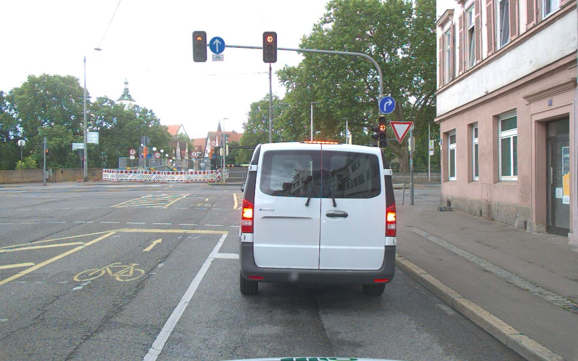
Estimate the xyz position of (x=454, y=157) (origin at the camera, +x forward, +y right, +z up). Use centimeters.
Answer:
(1894, 625, 75)

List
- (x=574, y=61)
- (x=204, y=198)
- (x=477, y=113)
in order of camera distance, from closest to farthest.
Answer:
(x=574, y=61), (x=477, y=113), (x=204, y=198)

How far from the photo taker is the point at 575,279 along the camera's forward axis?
7.02 metres

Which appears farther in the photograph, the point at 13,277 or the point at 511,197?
the point at 511,197

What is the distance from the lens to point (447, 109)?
1834 centimetres

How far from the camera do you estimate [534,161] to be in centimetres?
1153

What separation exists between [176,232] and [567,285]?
27.3 feet

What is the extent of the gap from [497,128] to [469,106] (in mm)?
1915

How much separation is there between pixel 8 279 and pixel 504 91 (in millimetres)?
11996

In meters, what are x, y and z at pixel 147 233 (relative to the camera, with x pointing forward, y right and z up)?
(11.35, -3.41, -1.25)

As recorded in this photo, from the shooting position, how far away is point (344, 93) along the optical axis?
48.6 metres

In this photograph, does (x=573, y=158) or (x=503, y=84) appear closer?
(x=573, y=158)

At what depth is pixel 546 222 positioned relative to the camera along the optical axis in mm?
11375

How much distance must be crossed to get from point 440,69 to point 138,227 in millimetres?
13176

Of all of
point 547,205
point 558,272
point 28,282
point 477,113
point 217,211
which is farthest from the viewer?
point 217,211

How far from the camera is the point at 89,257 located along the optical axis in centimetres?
852

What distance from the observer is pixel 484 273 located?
7.34 m

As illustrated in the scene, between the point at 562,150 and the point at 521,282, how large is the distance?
18.8 feet

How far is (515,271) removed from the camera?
761 centimetres

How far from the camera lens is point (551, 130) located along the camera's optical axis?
1134 centimetres

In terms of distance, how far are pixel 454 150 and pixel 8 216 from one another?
15.9 meters

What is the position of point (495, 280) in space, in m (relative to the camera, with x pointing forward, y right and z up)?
(6.88, 2.86, -1.40)

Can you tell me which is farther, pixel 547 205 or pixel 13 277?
pixel 547 205
